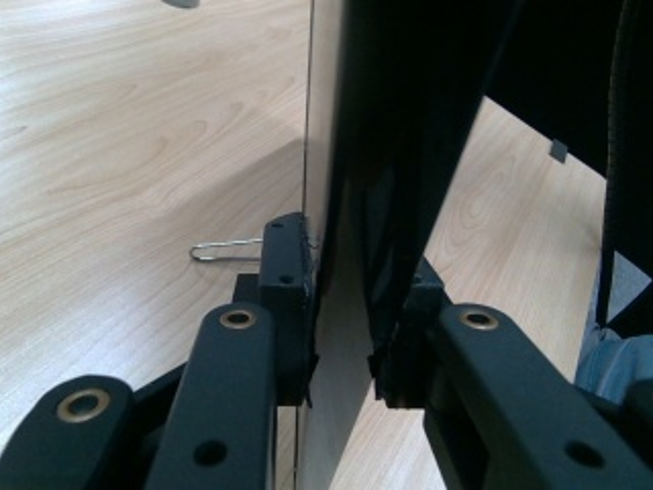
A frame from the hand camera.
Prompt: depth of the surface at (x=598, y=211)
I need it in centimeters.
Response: Approx. 52.6 centimeters.

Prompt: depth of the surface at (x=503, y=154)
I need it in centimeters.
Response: Approx. 52.1 centimeters.

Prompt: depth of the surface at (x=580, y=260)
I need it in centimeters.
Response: Approx. 45.1 centimeters.

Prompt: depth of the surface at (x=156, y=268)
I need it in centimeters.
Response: Approx. 26.3 centimeters.

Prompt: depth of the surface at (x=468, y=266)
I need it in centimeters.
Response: Approx. 38.0 centimeters.

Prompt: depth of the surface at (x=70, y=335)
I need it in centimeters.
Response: Approx. 22.0 centimeters.

